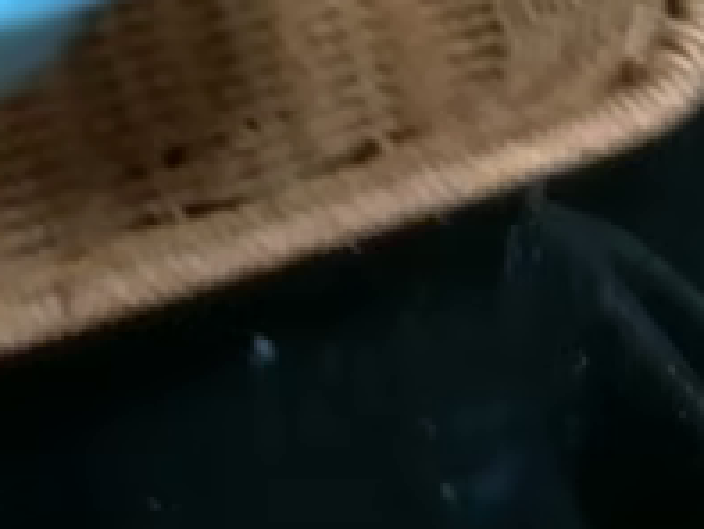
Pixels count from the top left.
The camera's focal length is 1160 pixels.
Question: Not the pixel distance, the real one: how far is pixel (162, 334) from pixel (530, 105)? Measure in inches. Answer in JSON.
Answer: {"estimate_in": 3.7}

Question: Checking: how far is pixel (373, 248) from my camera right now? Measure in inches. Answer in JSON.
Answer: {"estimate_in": 11.3}

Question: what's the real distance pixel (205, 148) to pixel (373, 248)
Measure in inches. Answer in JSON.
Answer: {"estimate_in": 1.9}

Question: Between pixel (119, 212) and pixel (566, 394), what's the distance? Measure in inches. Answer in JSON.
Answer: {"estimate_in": 6.1}

